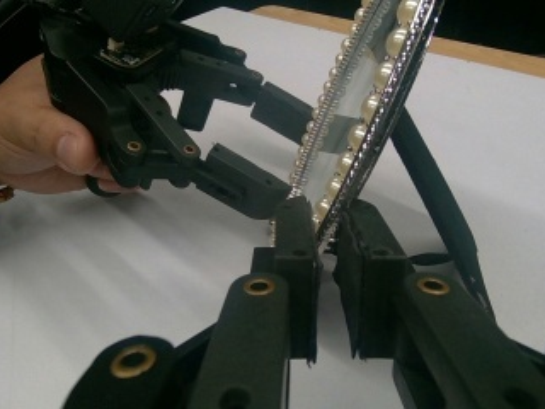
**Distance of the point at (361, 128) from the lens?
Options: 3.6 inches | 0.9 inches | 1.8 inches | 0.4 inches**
3.6 inches

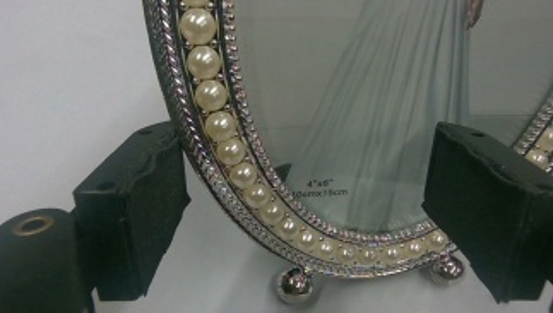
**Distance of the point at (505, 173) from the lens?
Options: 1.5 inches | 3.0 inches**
3.0 inches

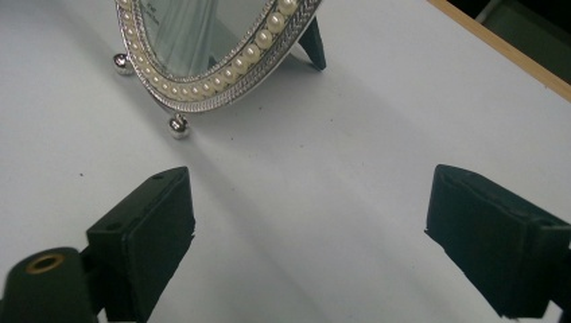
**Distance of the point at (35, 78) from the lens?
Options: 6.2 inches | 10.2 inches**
6.2 inches

